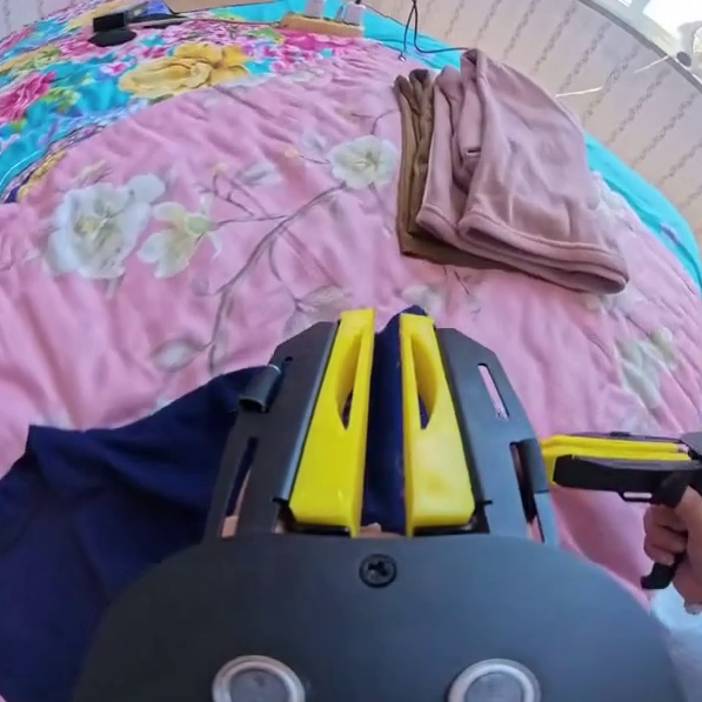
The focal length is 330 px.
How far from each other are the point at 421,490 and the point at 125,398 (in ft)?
0.786

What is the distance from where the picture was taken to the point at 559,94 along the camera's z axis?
908 millimetres

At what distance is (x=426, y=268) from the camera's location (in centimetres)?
32.2

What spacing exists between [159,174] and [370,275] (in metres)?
0.247

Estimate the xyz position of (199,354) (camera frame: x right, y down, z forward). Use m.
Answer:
(-0.115, 0.005, 0.241)

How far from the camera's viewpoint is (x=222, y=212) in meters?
0.283

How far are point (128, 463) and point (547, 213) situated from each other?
454mm

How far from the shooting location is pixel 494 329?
0.301 metres

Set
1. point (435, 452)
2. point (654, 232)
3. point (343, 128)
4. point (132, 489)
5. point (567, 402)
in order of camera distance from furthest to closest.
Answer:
point (654, 232), point (343, 128), point (567, 402), point (132, 489), point (435, 452)

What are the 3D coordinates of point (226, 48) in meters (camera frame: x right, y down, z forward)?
(-0.263, -0.561, 0.444)

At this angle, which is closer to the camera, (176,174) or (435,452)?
(435,452)

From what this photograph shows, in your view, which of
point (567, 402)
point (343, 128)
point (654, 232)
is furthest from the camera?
point (654, 232)

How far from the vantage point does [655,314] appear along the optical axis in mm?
368

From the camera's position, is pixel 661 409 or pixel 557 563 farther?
pixel 661 409

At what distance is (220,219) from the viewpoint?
280mm

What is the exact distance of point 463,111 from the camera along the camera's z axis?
34.5 centimetres

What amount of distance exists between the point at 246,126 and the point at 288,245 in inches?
8.33

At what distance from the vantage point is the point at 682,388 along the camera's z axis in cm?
32.9

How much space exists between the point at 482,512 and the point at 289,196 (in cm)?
31.9

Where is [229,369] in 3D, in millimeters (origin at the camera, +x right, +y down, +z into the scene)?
(-91, 15, 244)

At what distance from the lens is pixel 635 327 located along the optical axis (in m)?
0.348

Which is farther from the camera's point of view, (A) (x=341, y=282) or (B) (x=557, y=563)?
(A) (x=341, y=282)

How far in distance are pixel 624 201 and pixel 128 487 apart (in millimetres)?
872
